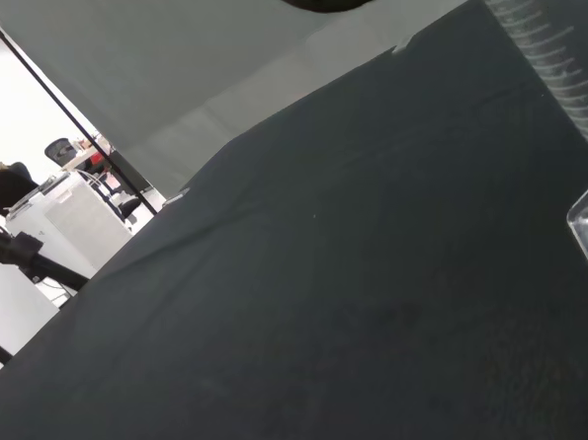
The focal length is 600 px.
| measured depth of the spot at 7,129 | 6967 mm. |
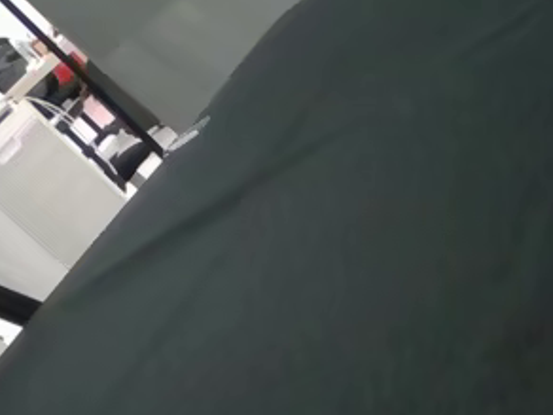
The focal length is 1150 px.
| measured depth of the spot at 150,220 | 679 mm. |
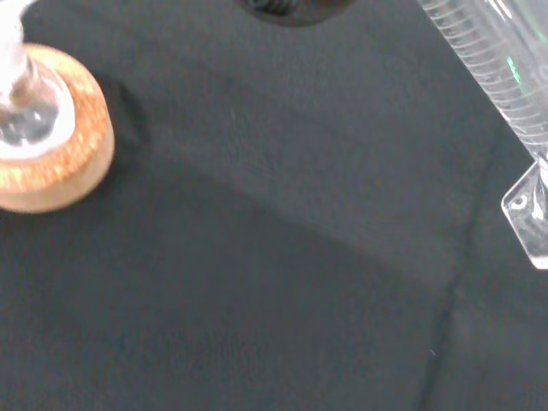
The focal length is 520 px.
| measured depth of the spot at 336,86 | 400 mm. |
